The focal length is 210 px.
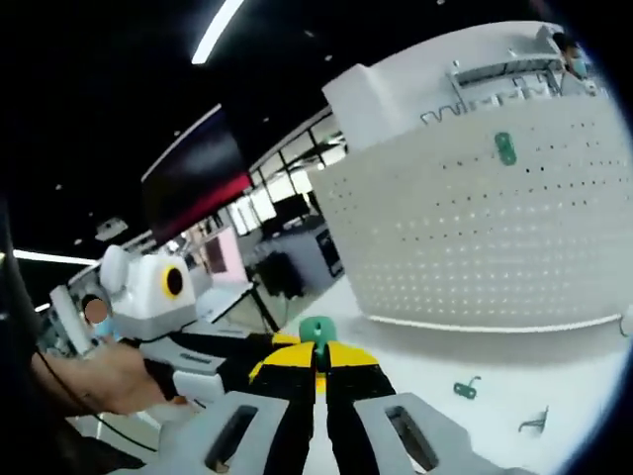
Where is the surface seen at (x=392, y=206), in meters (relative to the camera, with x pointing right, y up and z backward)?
(0.121, 0.065, -0.336)

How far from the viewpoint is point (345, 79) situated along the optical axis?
219.4 cm

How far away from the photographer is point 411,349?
1.142 feet

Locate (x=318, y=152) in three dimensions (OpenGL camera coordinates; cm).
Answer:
(-2.8, 183.0, -389.4)

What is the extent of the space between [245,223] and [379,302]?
569.5cm

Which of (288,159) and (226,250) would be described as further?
(288,159)

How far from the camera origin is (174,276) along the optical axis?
5.42 inches

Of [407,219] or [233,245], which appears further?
[233,245]

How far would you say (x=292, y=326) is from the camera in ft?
1.99

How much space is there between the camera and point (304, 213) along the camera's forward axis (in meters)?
3.18

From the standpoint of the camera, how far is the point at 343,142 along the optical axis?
350.1 cm

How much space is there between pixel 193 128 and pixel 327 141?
3525 millimetres

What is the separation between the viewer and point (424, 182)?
10.94 inches

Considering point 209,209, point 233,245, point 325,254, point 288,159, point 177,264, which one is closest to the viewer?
point 177,264

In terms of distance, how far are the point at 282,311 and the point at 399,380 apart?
236.5 centimetres

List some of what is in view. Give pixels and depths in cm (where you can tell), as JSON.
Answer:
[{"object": "thin metal hook", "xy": [534, 423]}, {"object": "green hook assembly", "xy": [316, 332], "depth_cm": 12.5}, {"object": "loose green hook", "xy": [465, 389], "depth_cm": 19.9}, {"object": "table", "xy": [553, 381]}]

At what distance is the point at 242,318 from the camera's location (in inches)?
102.23

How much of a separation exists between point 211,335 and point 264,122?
3.77 metres
